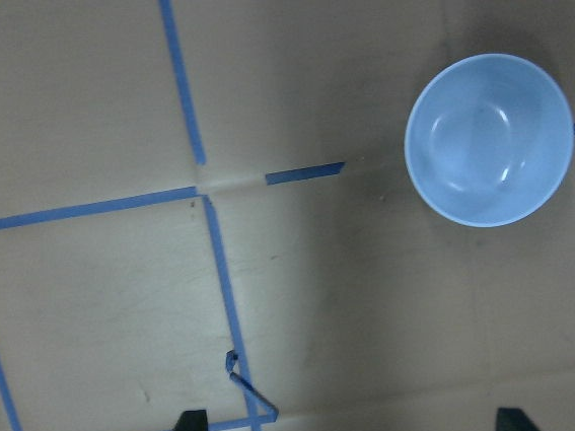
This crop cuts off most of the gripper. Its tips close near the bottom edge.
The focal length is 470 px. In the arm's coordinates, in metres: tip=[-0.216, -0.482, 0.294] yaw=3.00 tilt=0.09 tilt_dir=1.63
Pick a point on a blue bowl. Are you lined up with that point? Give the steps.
Blue bowl: at (490, 132)
Going straight down, the gripper lands at: (325, 245)
Error right in the picture ≈ 0.149 m
Error up in the picture ≈ 0.104 m
Picture right, in the arm's axes = (cos(yaw), sin(yaw)) = (cos(3.00), sin(3.00)) = (-0.990, 0.141)
Picture up, in the arm's axes = (-sin(yaw), cos(yaw)) = (-0.141, -0.990)
Move = error right × picture right + error up × picture up = 0.149 × (-0.990, 0.141) + 0.104 × (-0.141, -0.990) = (-0.162, -0.082) m
Target = tip + move = (-0.216, -0.482) + (-0.162, -0.082) = (-0.378, -0.564) m
Length of the move = √((-0.162)² + (-0.082)²) = 0.182 m
Lined up (within 0.02 m)? 0.182 ≥ 0.02, so no
